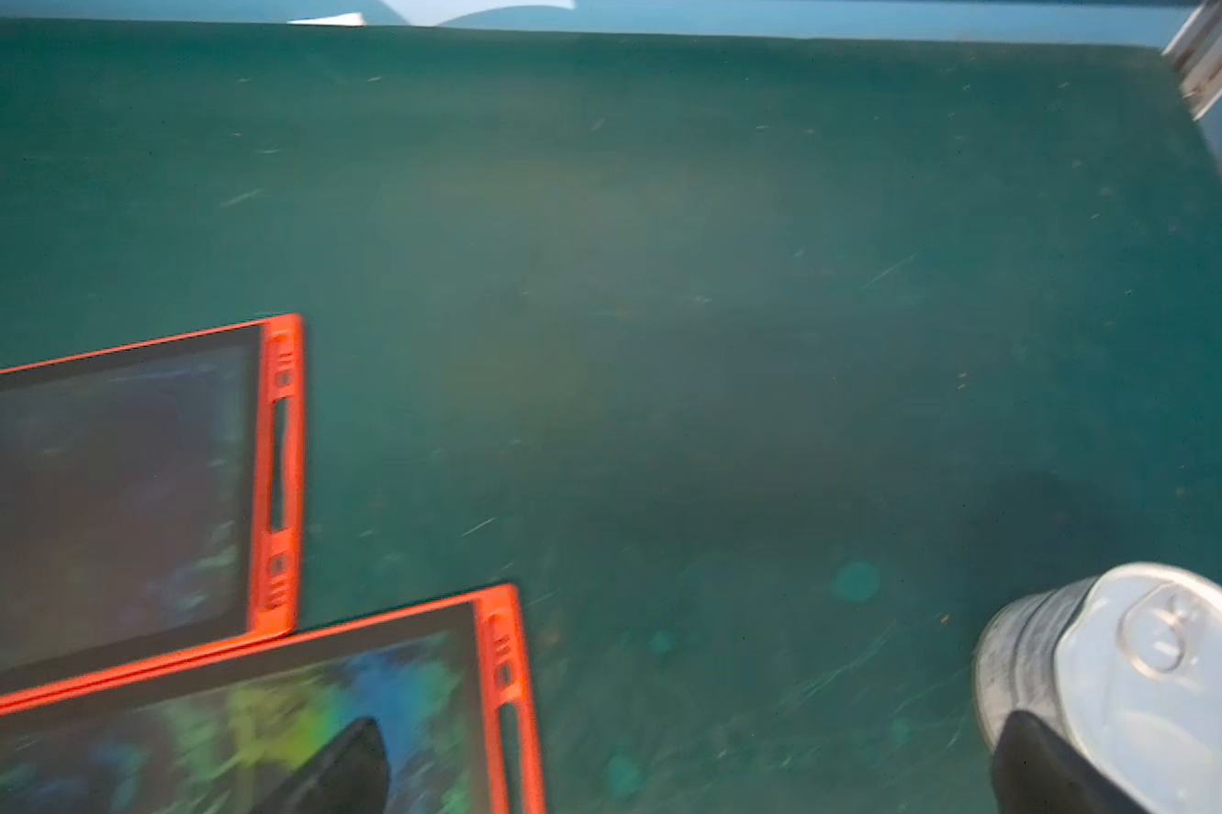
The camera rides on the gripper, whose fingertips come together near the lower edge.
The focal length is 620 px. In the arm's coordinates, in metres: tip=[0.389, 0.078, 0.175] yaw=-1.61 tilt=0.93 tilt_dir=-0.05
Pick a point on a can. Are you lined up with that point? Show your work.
Can: at (1177, 703)
Where the gripper would land if it went straight down: (675, 751)
Offset right in the picture ≈ 0.159 m
Offset up in the picture ≈ 0.014 m
Picture right, in the arm's axes = (cos(yaw), sin(yaw)) = (cos(-1.61), sin(-1.61)) = (-0.039, -0.999)
Picture up, in the arm's axes = (-sin(yaw), cos(yaw)) = (0.999, -0.039)
Move = offset right × picture right + offset up × picture up = 0.159 × (-0.039, -0.999) + 0.014 × (0.999, -0.039) = (0.008, -0.159) m
Target = tip + move = (0.389, 0.078) + (0.008, -0.159) = (0.397, -0.081) m
Length of the move = √(0.008² + (-0.159)²) = 0.159 m
Lined up (within 0.02 m)? 0.159 ≥ 0.02, so no
